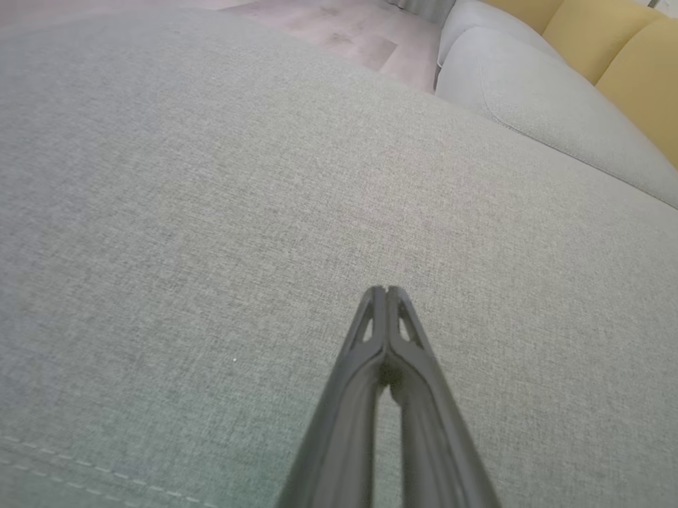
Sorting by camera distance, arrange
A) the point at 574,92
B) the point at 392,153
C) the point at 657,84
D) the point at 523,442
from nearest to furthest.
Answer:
the point at 523,442 → the point at 392,153 → the point at 574,92 → the point at 657,84

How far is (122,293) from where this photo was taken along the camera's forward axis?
15.3 centimetres

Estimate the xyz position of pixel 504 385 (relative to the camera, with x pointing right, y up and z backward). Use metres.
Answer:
(0.082, -0.065, -0.160)

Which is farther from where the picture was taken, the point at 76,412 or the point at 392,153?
the point at 392,153

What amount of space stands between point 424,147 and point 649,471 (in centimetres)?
25.7

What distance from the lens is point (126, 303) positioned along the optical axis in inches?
5.96

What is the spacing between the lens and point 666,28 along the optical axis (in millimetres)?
1049

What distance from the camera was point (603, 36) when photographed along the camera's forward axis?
4.628 feet

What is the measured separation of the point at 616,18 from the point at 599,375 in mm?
1938

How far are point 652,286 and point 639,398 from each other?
0.374ft

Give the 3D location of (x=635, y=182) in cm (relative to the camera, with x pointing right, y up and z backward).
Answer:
(55.5, 13.8, -58.1)

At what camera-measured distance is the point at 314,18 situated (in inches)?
76.80

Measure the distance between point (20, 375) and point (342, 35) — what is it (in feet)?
7.055

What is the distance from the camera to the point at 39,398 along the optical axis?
129mm

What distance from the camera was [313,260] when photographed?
0.181 meters

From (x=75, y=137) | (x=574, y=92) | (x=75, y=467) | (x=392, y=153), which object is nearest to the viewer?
(x=75, y=467)

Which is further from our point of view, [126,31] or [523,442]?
[126,31]

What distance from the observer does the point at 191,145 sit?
21.7 centimetres

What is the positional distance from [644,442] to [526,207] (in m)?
0.174

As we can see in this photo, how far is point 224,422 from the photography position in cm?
13.4

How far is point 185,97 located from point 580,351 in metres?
0.299

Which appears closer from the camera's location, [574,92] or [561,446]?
[561,446]

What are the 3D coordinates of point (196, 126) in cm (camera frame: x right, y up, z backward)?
(-8.8, 7.9, -23.0)
